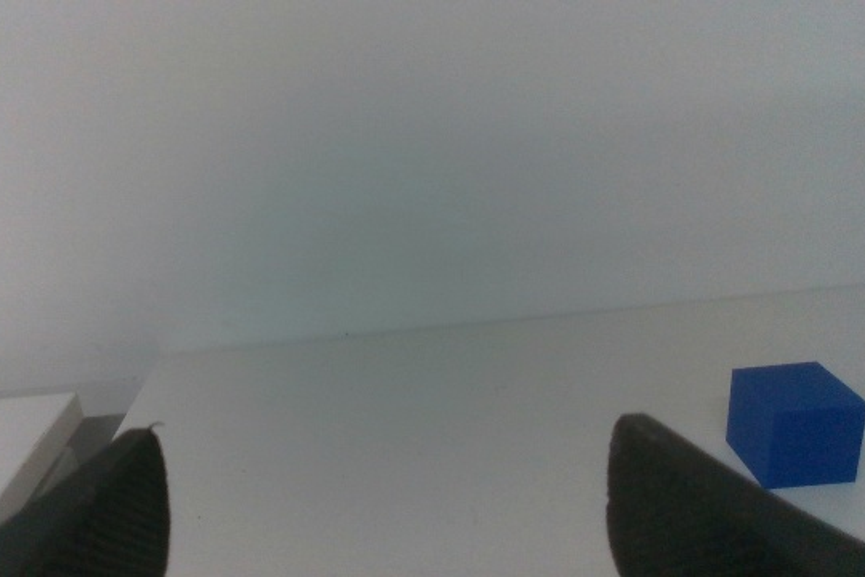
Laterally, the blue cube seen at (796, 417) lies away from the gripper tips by 227 mm right.
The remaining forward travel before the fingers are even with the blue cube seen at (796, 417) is 232 mm.
